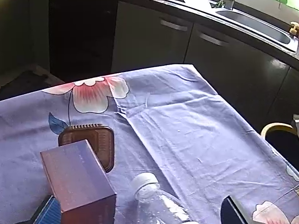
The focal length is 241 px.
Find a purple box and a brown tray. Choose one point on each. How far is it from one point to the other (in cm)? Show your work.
Purple box: pixel (79, 189), depth ~ 20.8 cm
Brown tray: pixel (95, 136), depth ~ 29.2 cm
Gap across the image ~ 4.9 cm
Depth gap = 29.2 - 20.8 = 8.4 cm
Straight-line distance = sqrt(gap across the image**2 + depth gap**2) = sqrt(4.9**2 + 8.4**2) = 9.7 cm
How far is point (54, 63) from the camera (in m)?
1.581
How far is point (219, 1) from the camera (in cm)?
106.7
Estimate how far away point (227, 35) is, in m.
0.790
